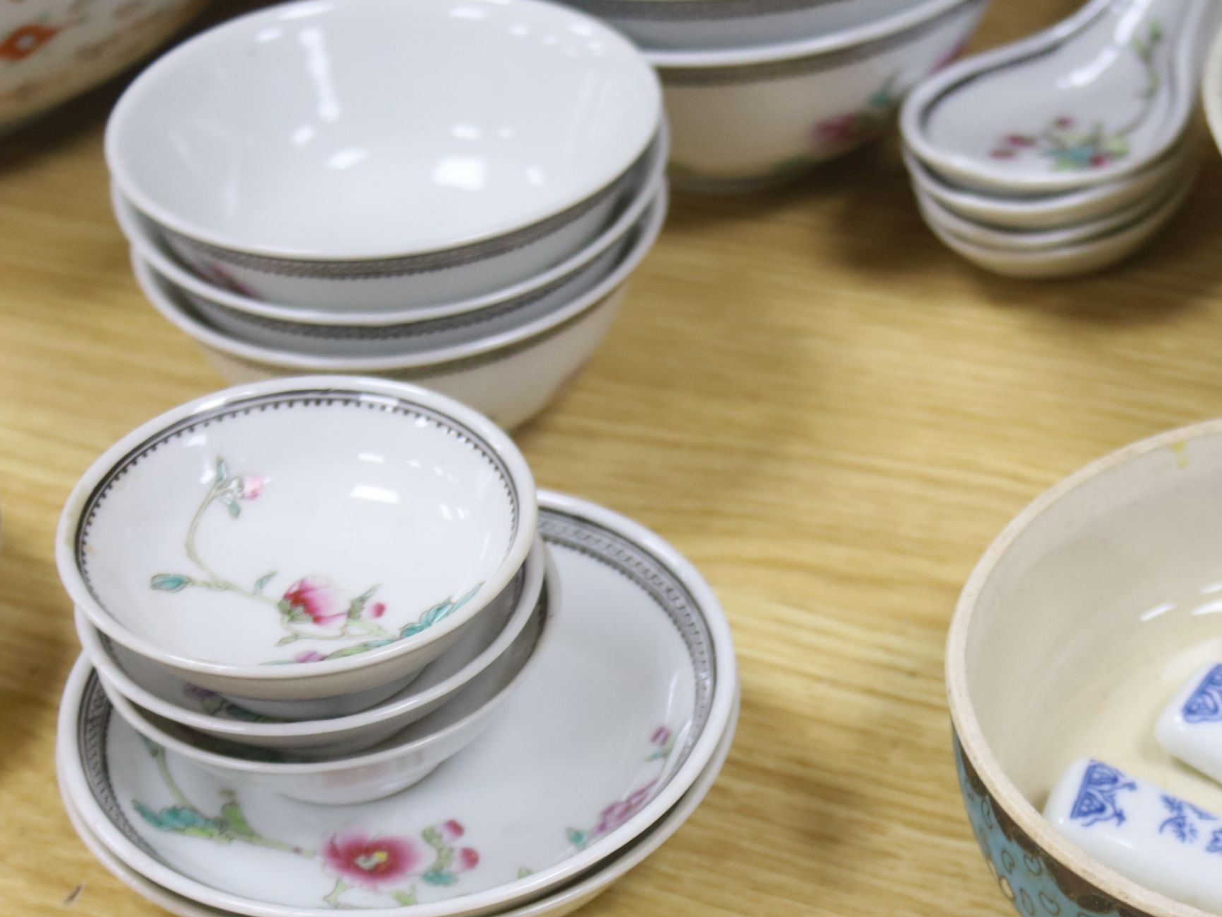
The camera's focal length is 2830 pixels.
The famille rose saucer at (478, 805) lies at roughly 53.9 centimeters from the camera.
